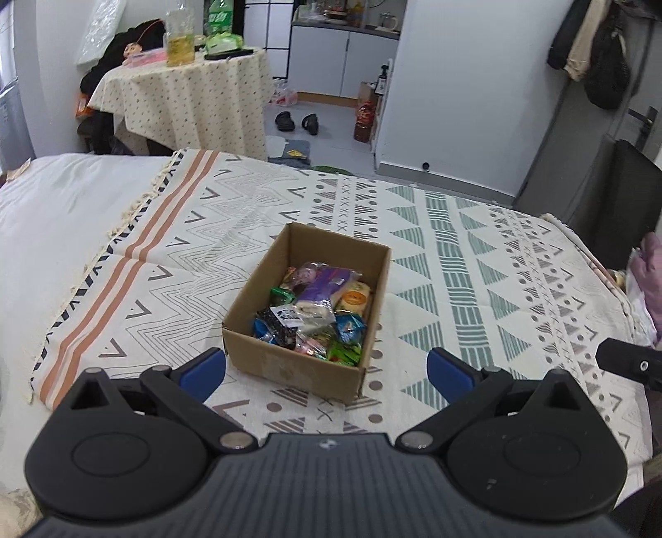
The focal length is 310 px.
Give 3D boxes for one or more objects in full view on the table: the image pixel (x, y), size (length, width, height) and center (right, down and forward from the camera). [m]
1. cardboard box: [297, 244], [0.212, 0.164, 0.095], [-0.022, 0.051, 0.388] m

